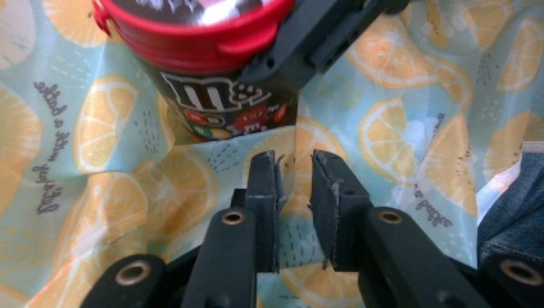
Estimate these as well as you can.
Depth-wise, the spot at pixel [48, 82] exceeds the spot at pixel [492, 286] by 3.9 centimeters.
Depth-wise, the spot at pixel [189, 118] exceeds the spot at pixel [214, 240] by 4.5 centimeters.
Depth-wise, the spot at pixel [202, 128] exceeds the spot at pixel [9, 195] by 2.9 centimeters.
